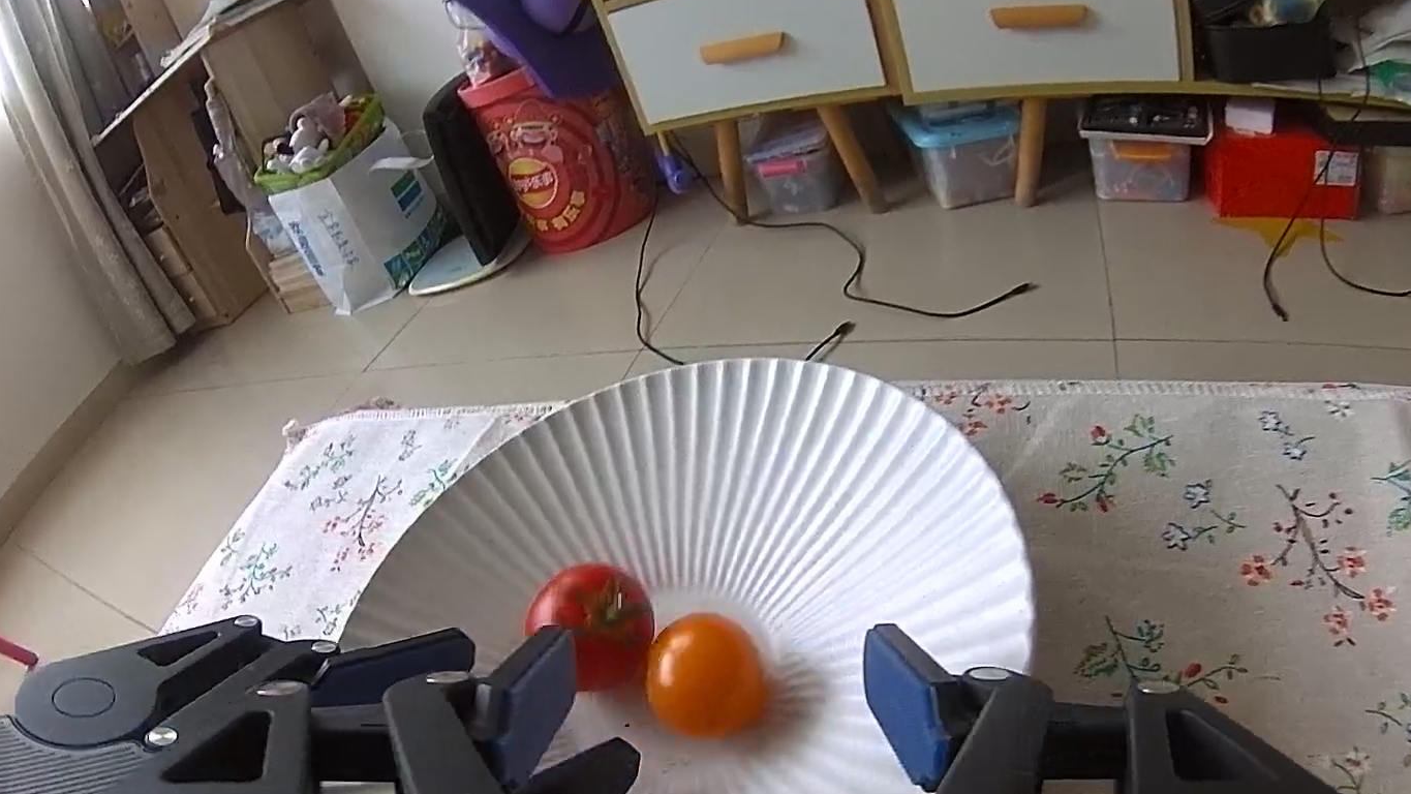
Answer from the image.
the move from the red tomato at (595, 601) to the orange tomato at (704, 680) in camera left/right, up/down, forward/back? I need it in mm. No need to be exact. 30 millimeters right, 16 millimeters down, 21 millimeters back.
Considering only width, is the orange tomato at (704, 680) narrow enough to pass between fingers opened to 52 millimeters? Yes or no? Yes.
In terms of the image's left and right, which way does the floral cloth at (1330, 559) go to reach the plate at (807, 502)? Left.
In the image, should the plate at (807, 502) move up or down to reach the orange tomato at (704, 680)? Down.
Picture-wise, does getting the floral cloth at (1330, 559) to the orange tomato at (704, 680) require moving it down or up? Down.
